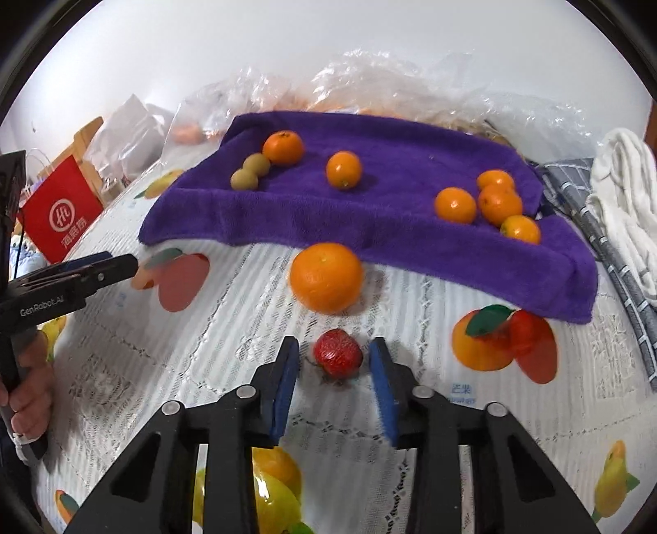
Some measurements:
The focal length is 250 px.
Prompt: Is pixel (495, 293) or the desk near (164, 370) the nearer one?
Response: The desk near (164, 370).

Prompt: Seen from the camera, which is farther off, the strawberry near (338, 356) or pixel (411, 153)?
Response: Pixel (411, 153).

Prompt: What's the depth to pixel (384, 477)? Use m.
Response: 0.087 metres.

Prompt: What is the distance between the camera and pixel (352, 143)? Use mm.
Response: 277 millimetres.

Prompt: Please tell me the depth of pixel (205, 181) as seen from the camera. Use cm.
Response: 19.4 centimetres.

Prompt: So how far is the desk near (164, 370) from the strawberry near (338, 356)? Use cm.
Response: 10.4 centimetres.

